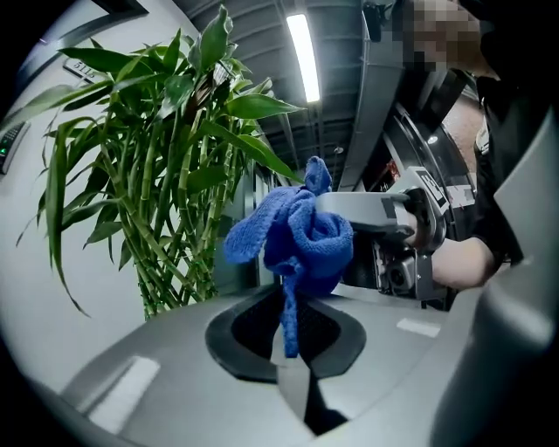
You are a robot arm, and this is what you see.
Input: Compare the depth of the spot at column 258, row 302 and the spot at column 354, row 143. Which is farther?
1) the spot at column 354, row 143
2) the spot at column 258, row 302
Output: 1
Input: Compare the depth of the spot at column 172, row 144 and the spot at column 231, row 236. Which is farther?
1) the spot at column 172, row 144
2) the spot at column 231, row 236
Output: 1
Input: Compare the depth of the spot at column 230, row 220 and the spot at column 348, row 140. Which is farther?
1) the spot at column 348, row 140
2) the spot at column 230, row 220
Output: 1
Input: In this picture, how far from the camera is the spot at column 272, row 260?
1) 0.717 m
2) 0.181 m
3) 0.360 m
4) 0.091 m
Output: 4
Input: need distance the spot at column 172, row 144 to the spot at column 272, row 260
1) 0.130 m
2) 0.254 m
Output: 2
